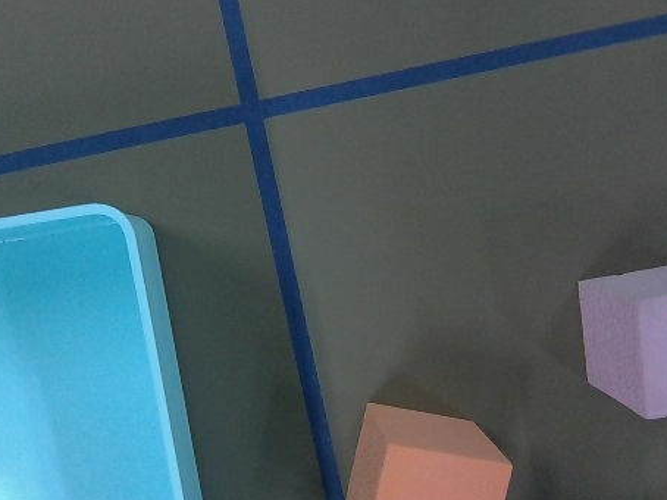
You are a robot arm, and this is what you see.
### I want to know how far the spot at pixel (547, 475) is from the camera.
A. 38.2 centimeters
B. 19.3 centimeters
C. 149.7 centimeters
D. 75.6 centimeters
A

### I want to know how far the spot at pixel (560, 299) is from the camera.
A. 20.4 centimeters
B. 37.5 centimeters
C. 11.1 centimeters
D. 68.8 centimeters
B

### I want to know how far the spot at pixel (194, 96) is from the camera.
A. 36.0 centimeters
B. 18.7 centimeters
A

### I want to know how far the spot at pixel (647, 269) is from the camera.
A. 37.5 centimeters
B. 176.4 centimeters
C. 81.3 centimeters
A

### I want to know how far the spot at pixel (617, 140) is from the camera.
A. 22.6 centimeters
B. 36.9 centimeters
B

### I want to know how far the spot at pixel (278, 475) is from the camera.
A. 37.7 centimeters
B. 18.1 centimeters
A

